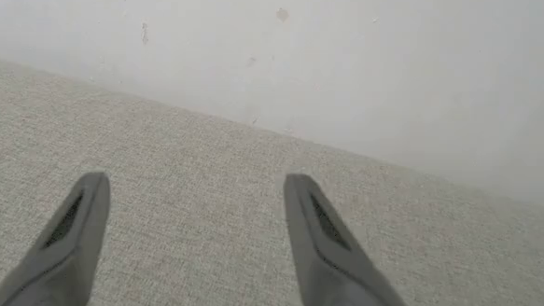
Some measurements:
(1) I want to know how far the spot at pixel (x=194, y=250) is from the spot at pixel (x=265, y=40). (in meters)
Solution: 0.250 m
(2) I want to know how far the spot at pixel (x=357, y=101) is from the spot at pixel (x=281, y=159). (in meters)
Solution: 0.164 m
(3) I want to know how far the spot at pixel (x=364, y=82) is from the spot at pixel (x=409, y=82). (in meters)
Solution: 0.035 m
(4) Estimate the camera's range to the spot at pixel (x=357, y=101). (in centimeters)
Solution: 41.6 cm
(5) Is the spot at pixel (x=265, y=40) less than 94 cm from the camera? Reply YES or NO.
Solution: YES
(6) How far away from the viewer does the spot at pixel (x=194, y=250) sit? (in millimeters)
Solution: 194 mm
